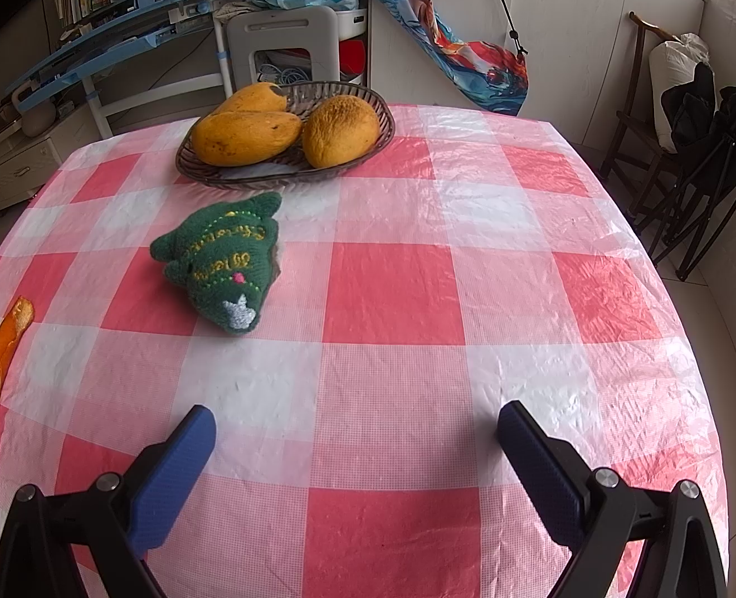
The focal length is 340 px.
<question>the depth at pixel (364, 363) in centimeters?</question>
<answer>12.3</answer>
<question>Which one's further back, pixel (507, 516) or pixel (452, 384)?</question>
<answer>pixel (452, 384)</answer>
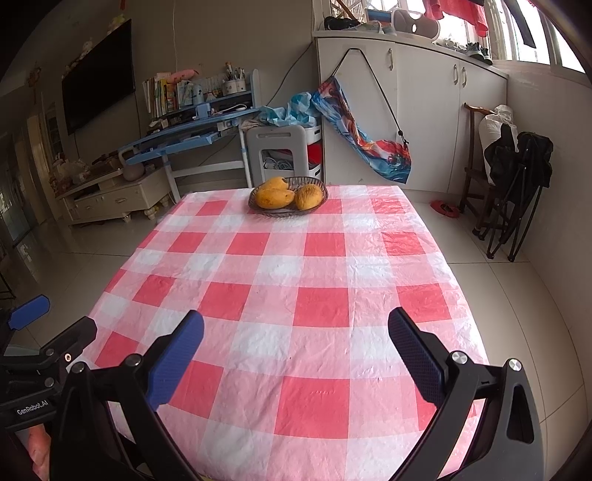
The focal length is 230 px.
<question>the depth at pixel (191, 169) in centimeters?</question>
<answer>131.5</answer>
<question>Which one's further back, pixel (387, 296) or pixel (390, 167)?</question>
<answer>pixel (390, 167)</answer>
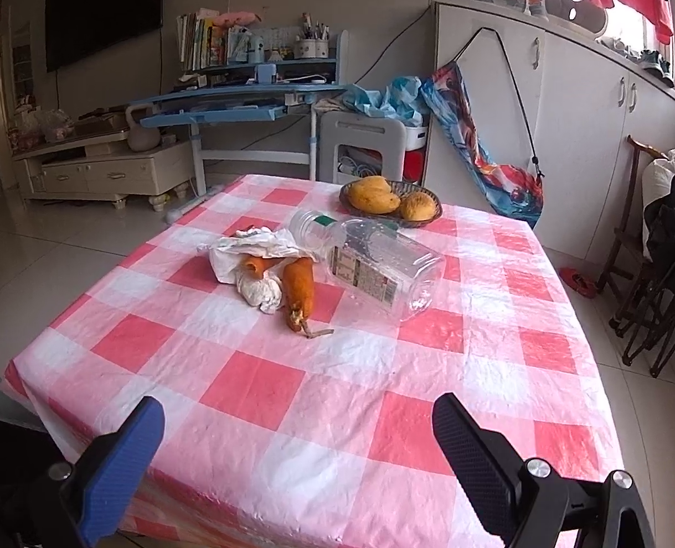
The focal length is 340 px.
<question>the depth at pixel (418, 470) in centimeters?</question>
<answer>16.6</answer>
<question>Which one's further back, pixel (588, 279) or pixel (403, 277)?</question>
<answer>pixel (588, 279)</answer>
